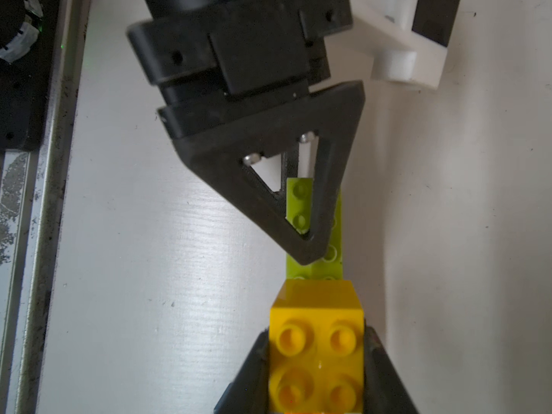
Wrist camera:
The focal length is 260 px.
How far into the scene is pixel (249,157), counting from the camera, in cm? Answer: Depth: 9.8 cm.
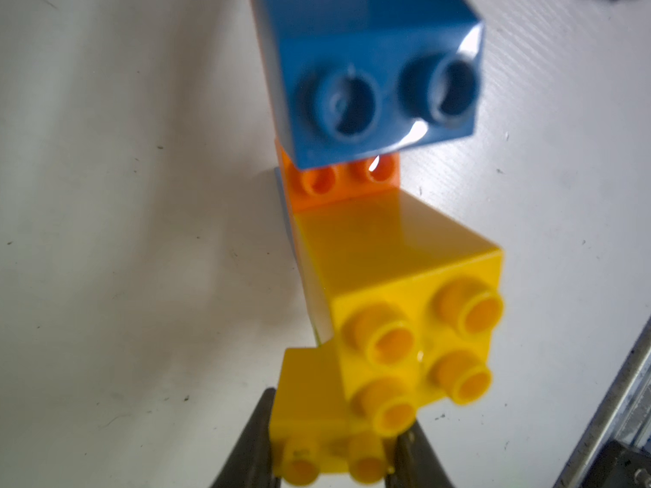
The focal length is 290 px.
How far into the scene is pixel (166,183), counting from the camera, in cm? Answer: Depth: 12.5 cm.
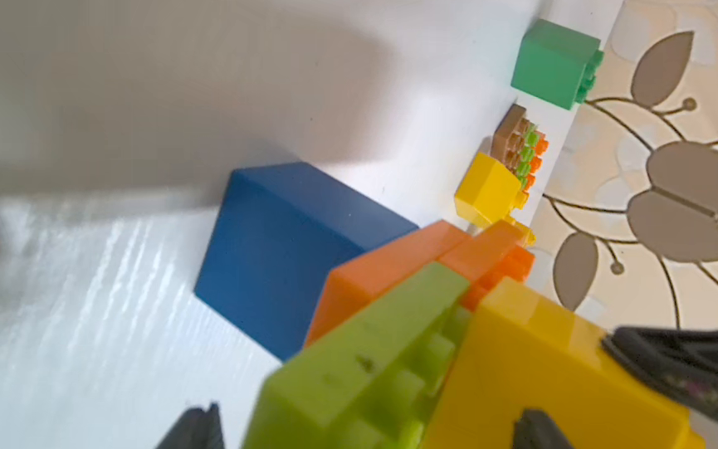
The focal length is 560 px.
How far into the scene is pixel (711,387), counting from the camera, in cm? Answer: Depth: 12.1 cm.
